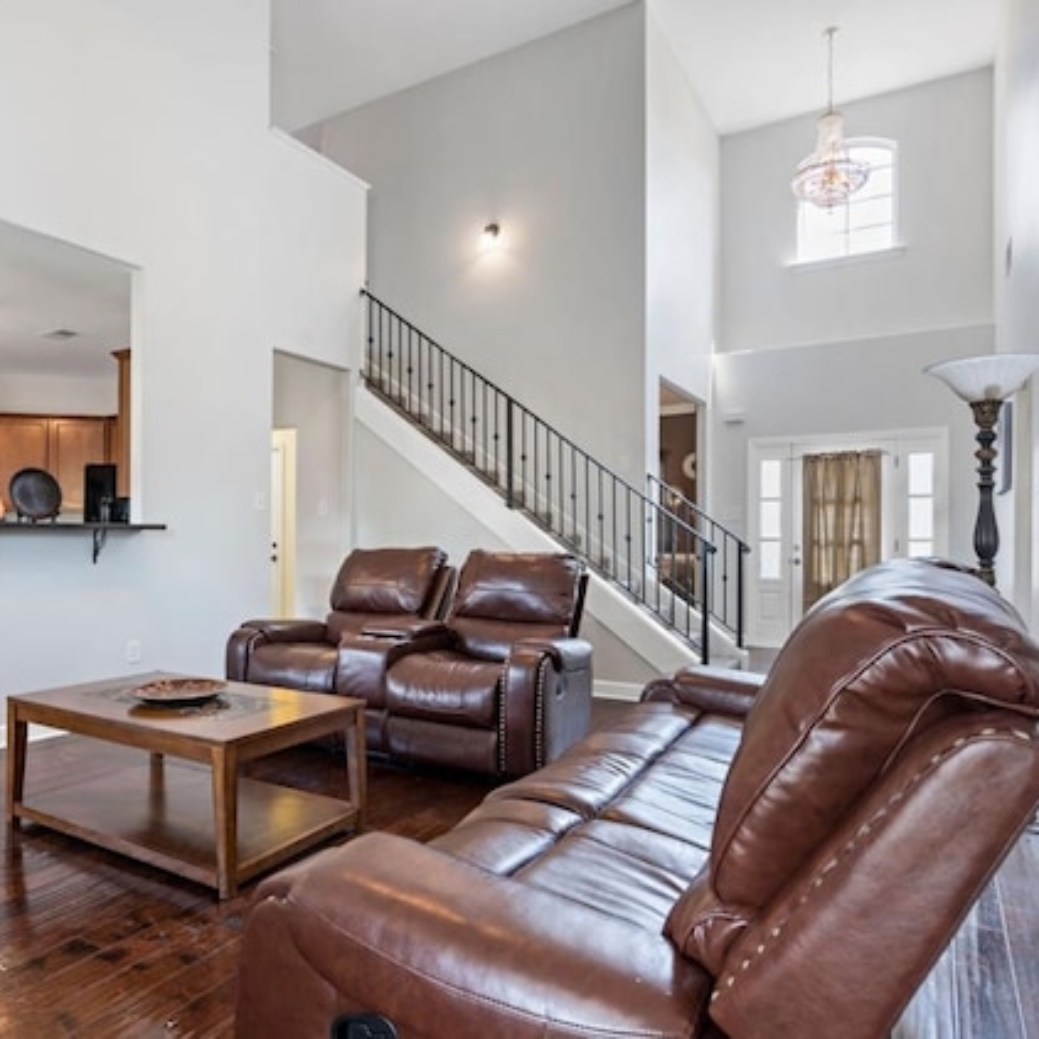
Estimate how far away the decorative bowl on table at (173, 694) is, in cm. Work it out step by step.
Opposite edges: (132, 692), (224, 692)
Physical size: about 30.9 cm
Size in pixels = 224 - 132 = 92 px
Focal length: about 810 px
Depth = focal length * physical size / size in pixels = 810 * 30.9 / 92 = 272.1 cm
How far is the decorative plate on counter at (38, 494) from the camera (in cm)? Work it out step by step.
Opposite edges: (34, 467), (34, 521)
Physical size: about 30.3 cm
Size in pixels = 521 - 467 = 54 px
Depth = focal length * physical size / size in pixels = 810 * 30.3 / 54 = 454.5 cm
